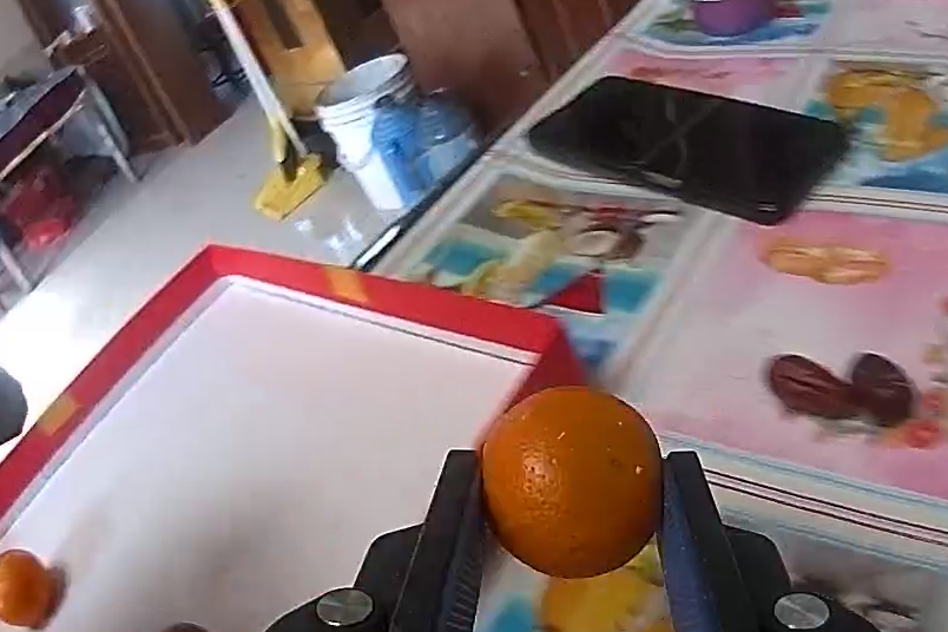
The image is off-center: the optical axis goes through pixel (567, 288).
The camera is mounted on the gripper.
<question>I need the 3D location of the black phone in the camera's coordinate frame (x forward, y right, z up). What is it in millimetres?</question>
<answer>[347, 68, 67]</answer>
